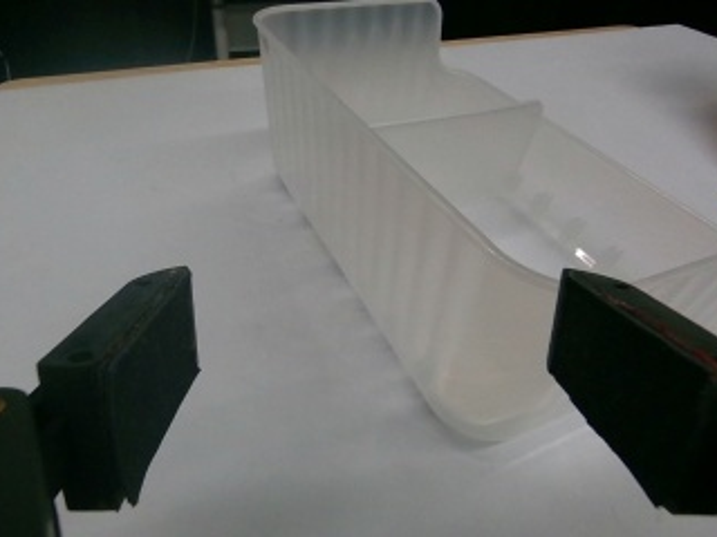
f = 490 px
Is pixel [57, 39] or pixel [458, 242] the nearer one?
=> pixel [458, 242]
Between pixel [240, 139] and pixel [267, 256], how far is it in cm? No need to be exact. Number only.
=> 12
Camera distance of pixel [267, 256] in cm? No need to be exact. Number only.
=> 25
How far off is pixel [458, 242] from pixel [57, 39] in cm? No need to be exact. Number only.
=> 175
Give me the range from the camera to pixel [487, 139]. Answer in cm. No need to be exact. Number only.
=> 27
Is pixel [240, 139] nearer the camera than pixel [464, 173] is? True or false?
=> false
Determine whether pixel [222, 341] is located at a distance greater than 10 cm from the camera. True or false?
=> true
